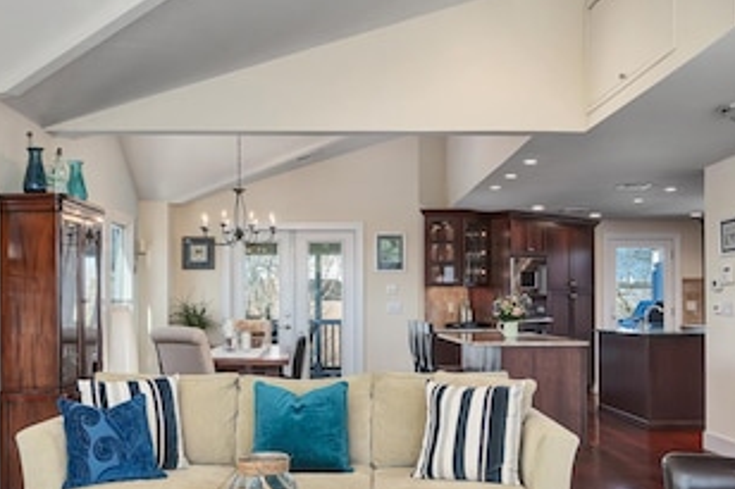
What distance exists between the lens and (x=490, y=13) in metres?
5.37

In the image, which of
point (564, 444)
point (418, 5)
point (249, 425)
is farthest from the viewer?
point (418, 5)

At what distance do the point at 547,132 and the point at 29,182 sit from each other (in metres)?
3.29

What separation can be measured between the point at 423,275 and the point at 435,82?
15.0 ft

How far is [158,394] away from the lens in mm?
3541

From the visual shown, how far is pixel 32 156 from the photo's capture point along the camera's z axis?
4698mm

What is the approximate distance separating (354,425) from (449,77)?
2.66 metres

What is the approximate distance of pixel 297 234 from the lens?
9668 mm

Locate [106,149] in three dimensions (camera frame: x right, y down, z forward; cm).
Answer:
(-243, -88, 736)

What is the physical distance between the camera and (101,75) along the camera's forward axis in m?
4.63

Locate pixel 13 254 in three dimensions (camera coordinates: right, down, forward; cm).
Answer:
(-202, 6, 448)

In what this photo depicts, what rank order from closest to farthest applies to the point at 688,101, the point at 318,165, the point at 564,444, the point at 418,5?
the point at 564,444, the point at 688,101, the point at 418,5, the point at 318,165

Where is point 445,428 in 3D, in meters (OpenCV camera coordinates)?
(0.33, 0.80, 3.40)

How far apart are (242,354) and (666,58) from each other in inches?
167

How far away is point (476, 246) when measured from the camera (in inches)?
389

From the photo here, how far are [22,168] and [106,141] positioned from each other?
254 centimetres

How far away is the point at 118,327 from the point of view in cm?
536

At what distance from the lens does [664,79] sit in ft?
12.9

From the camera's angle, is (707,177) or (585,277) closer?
(707,177)

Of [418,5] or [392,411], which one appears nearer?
[392,411]

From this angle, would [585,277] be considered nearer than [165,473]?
No

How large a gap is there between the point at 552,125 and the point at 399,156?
4.58 metres

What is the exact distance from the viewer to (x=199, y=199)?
9.62 m
